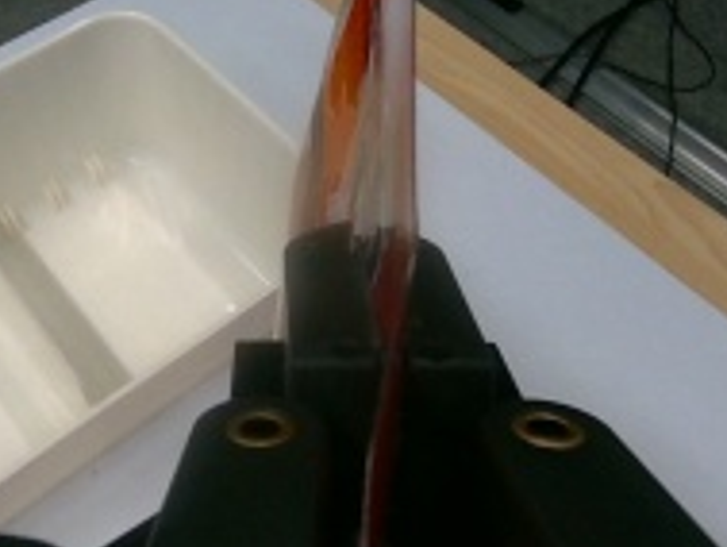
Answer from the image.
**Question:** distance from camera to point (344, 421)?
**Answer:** Roughly 8.0cm from the viewpoint.

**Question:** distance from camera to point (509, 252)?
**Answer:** Roughly 42.0cm from the viewpoint.

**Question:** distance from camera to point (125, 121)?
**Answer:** Roughly 40.2cm from the viewpoint.

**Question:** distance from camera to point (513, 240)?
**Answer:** Roughly 42.4cm from the viewpoint.

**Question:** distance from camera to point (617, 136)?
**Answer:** Roughly 132.2cm from the viewpoint.

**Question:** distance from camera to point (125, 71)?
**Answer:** Roughly 37.8cm from the viewpoint.

